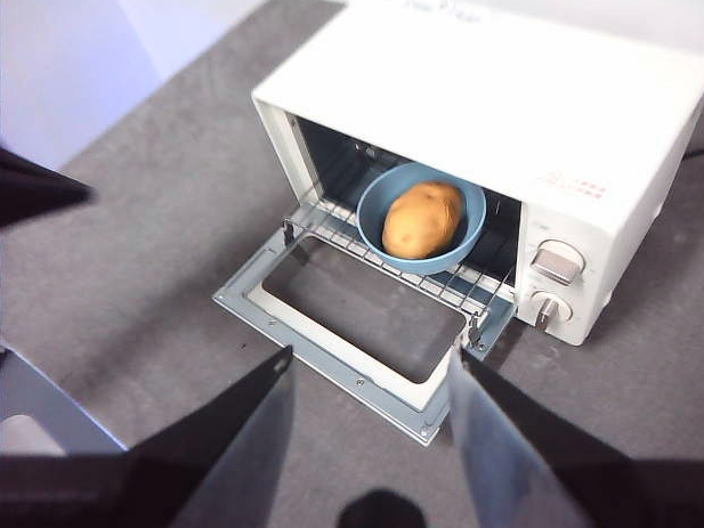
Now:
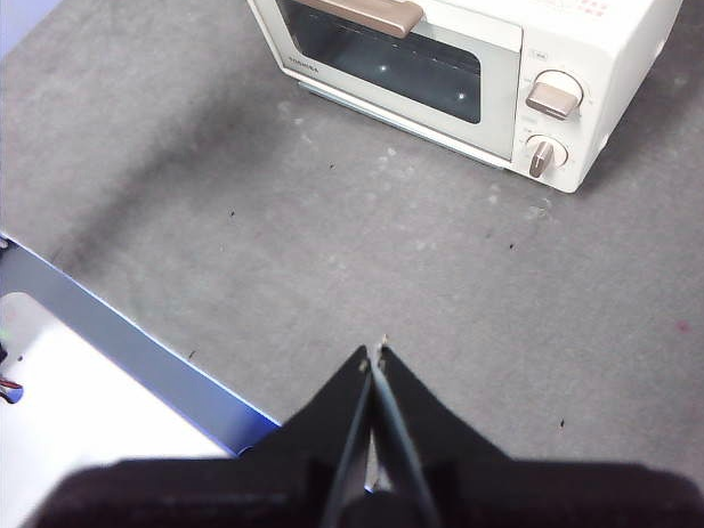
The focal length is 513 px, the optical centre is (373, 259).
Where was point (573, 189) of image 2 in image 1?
[579, 343]
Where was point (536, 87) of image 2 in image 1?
[540, 252]
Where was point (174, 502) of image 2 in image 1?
on the gripper
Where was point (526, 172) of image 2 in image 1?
[532, 324]
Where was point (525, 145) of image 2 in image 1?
[531, 298]
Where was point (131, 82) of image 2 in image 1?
[160, 212]
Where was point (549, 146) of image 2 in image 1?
[554, 303]
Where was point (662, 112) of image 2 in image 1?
[663, 267]
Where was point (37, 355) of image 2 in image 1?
hidden
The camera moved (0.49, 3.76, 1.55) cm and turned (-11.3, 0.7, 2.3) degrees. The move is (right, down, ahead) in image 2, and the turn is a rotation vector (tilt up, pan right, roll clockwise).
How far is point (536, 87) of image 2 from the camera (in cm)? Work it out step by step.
Same point in image 1: (540, 252)
Lens distortion: small
With the camera's turn undone = (540, 252) rotated by (11.3, -0.7, -2.3) degrees = (534, 143)
Shift in y = 143 - 87 = 56 px
Pixels from centre = 143 - 259 = -116 px
Depth = (focal length * move down - pixels from centre * move ahead) / shift = (513 * 3.76 - (-116) * 1.55) / 56 = (1928.88 - (-179.8)) / 56 = 2108.68 / 56 = 37.7 cm
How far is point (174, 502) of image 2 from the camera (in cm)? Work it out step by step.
Same point in image 1: it moves with the camera, so can't triangulate
Depth by eye: about 5.3 cm
